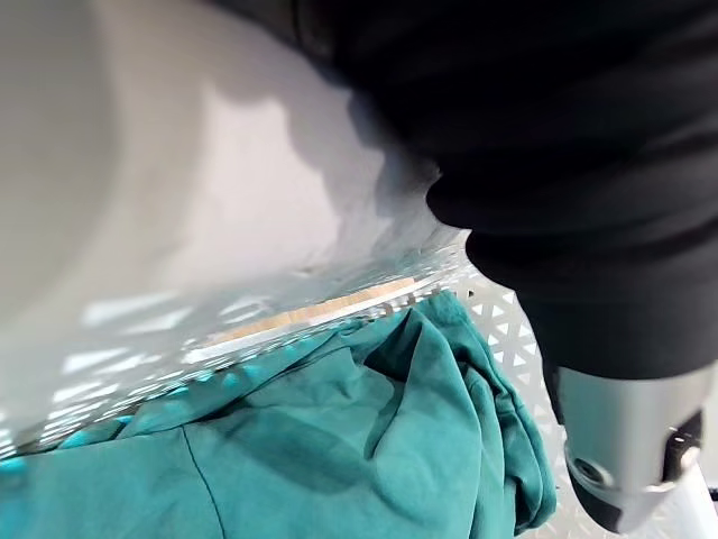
The camera depth at the teal cloth at pixel [336, 450] is 14.9 cm.
The point at [432, 263] is at a depth of 12.6 cm.
Comparing the point at [134, 111] and the point at [290, 482], the more distant object is the point at [290, 482].
The camera is separated from the point at [650, 381] by 6.5 cm.
The depth of the point at [131, 212] is 4.5 cm.
Of the point at [476, 147] and the point at [298, 291], the camera is farther from the point at [298, 291].
